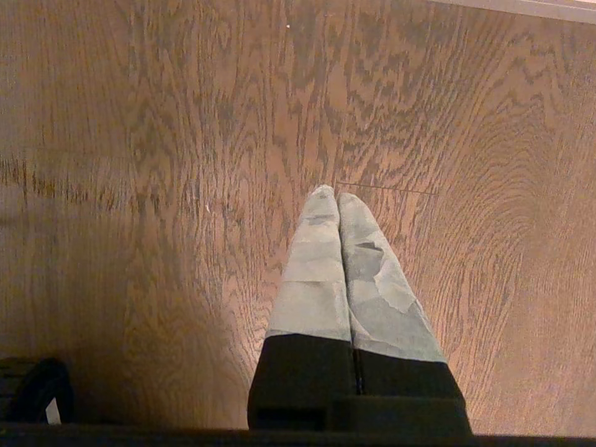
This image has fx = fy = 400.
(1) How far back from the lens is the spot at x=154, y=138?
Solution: 495mm.
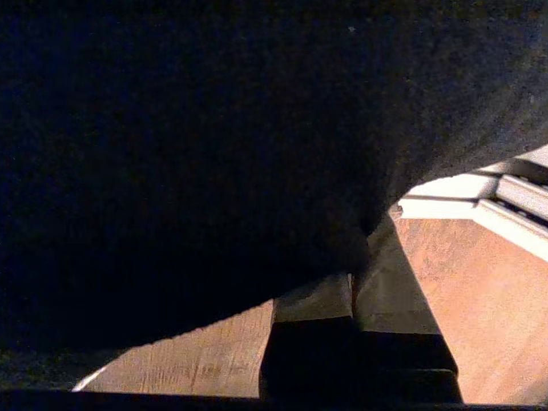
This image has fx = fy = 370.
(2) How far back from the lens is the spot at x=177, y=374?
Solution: 494mm.
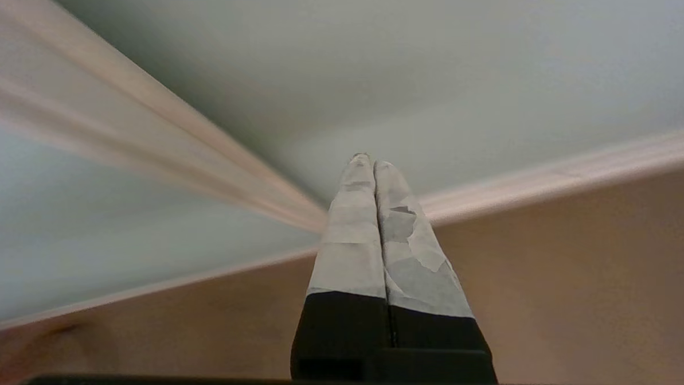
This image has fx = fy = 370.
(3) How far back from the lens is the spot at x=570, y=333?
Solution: 796mm.
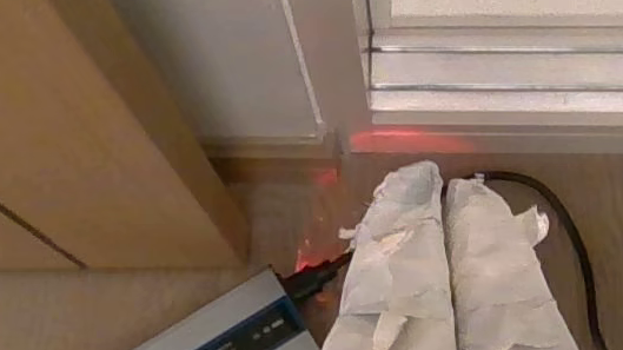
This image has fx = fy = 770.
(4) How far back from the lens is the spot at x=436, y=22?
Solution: 764mm.
